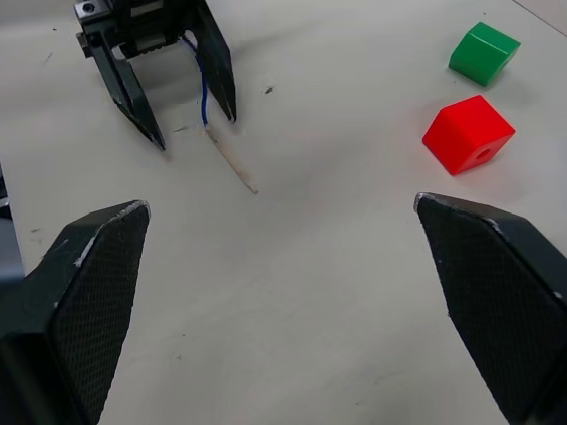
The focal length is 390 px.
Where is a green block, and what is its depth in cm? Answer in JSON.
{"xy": [485, 49], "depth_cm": 24.7}
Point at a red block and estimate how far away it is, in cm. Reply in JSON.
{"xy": [468, 133], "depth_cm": 20.5}
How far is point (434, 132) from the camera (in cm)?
22.1
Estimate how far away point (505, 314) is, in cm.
6.8
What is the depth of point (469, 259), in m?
0.079
